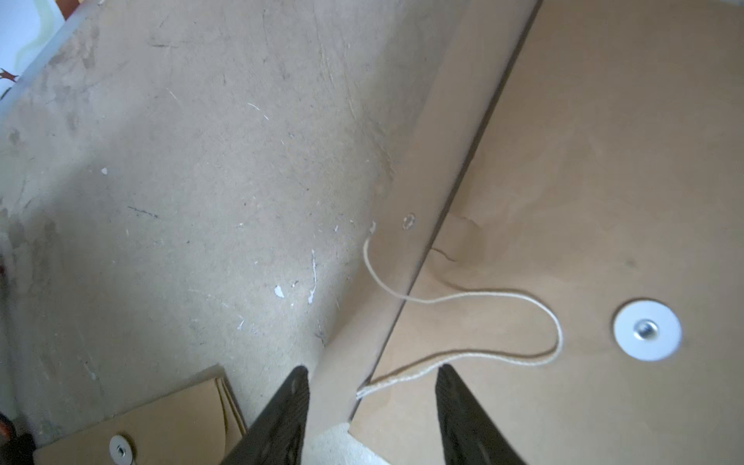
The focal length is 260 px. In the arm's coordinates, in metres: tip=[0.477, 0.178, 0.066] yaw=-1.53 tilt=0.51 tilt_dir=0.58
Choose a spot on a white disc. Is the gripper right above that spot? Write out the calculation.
White disc: at (647, 325)
Spot straight below the gripper: (396, 327)
Offset right in the picture: about 0.110 m
Offset up in the picture: about 0.013 m
Picture right, in the arm's axes = (cos(yaw), sin(yaw)) = (cos(-1.53), sin(-1.53)) = (0.041, -0.999)
Picture up, in the arm's axes = (-sin(yaw), cos(yaw)) = (0.999, 0.041)
Move = offset right * picture right + offset up * picture up = 0.110 * (0.041, -0.999) + 0.013 * (0.999, 0.041) = (0.017, -0.109) m
Target = tip + move = (0.477, 0.178) + (0.017, -0.109) = (0.494, 0.069) m
Length of the move = sqrt(0.017^2 + (-0.109)^2) = 0.110 m
Lined up (within 0.02 m)? 0.110 >= 0.02, so no
